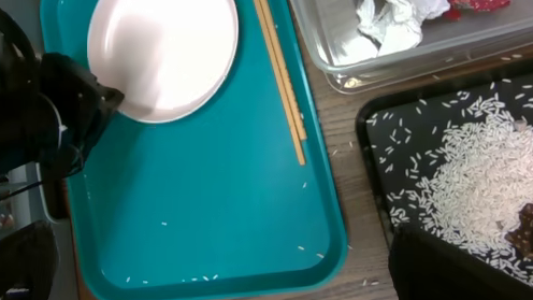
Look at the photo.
Q1. In the approach direction, what's the distance between the fingertips and the teal tray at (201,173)?
A1. 9.5 inches

Q2. Tell me the sideways distance I'd have to cover to line up with the teal tray.
A2. 0.9 inches left

